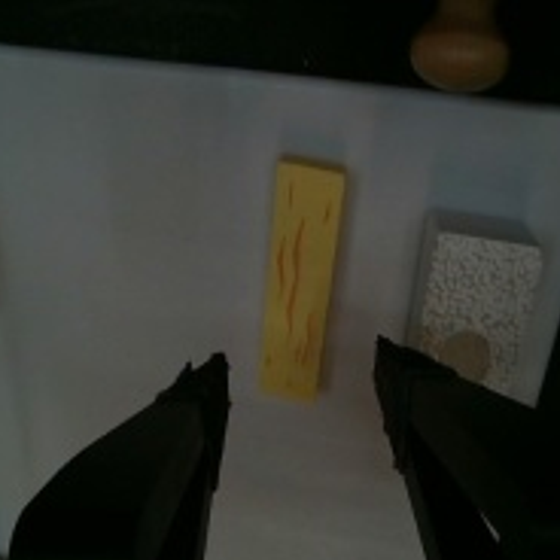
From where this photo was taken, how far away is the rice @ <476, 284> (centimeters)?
17.1 cm

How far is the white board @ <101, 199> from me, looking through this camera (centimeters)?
20.8 cm

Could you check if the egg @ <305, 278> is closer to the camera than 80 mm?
no

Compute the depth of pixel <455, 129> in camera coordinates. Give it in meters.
0.177 m

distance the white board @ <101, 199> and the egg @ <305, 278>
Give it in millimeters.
93 mm

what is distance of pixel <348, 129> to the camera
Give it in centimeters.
18.3 cm

